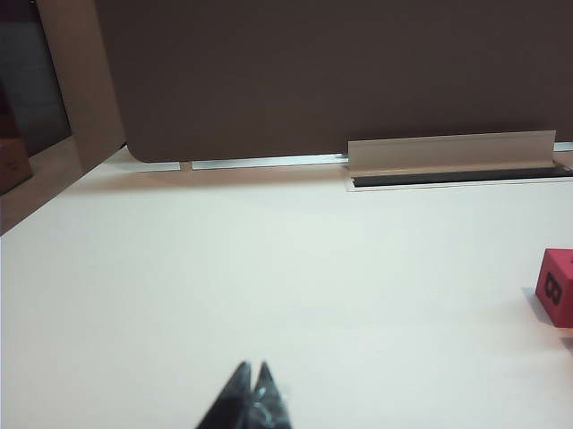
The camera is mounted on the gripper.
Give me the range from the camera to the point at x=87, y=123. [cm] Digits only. 230.0
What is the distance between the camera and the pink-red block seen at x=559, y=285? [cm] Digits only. 34.5
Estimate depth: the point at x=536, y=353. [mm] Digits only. 324
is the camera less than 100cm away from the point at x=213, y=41 Yes.
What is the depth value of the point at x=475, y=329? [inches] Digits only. 13.9
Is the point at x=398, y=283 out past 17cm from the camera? Yes.
